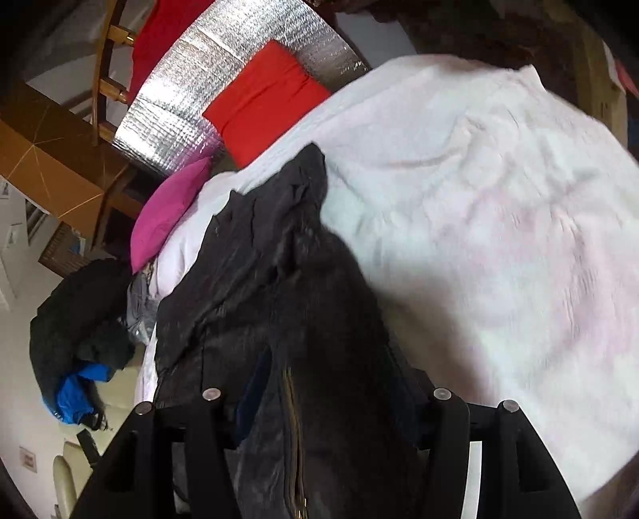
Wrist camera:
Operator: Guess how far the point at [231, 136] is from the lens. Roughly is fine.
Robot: Approx. 72 cm.
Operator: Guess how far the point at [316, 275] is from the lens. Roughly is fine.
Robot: Approx. 21 cm.
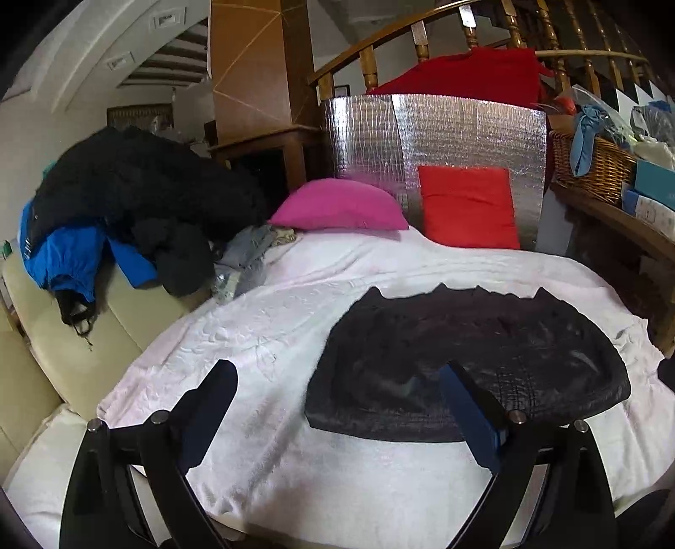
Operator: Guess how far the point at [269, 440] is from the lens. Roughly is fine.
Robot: Approx. 30 cm.
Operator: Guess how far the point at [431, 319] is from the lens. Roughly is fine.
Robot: Approx. 40 cm.
